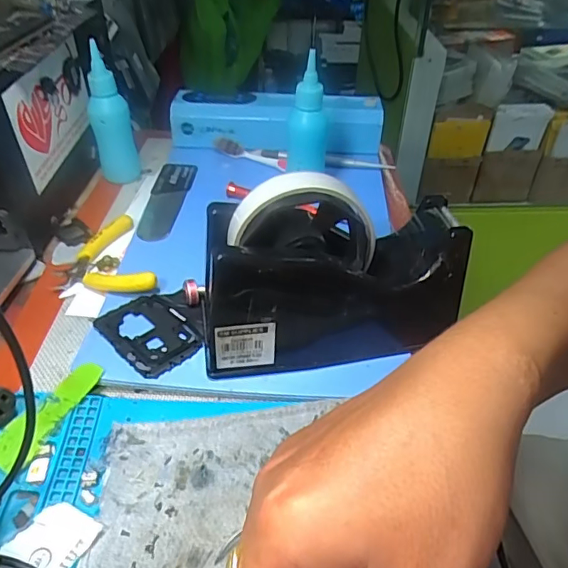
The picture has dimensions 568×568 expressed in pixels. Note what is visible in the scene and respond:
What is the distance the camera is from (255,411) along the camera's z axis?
289 mm

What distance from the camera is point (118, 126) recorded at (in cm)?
44.8

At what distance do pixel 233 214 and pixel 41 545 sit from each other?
191mm

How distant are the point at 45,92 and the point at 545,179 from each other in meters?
1.011

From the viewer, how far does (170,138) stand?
0.531m

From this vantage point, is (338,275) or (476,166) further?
(476,166)

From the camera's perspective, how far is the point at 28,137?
0.373 meters

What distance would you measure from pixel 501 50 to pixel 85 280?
142.2cm

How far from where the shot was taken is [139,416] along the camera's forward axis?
287mm

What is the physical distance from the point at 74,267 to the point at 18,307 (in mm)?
47

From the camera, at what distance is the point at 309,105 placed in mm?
404

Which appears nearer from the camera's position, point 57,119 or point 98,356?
point 98,356

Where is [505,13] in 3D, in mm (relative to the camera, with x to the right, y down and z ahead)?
(473, -579, 1115)

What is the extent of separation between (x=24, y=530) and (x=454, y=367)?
0.687 feet

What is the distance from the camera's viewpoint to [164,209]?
17.16 inches

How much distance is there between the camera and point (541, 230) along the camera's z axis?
1.181 meters

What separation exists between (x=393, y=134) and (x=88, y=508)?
3.512ft

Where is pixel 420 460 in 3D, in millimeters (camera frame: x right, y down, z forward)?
(45, 59, 170)

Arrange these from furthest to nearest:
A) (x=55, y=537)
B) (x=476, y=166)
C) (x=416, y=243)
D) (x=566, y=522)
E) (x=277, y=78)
(x=277, y=78)
(x=476, y=166)
(x=566, y=522)
(x=416, y=243)
(x=55, y=537)

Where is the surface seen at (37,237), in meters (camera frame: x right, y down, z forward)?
(-0.192, -0.036, 0.395)

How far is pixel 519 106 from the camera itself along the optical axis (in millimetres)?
1016

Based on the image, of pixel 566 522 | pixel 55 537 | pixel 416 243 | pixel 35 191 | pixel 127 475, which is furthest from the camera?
pixel 566 522
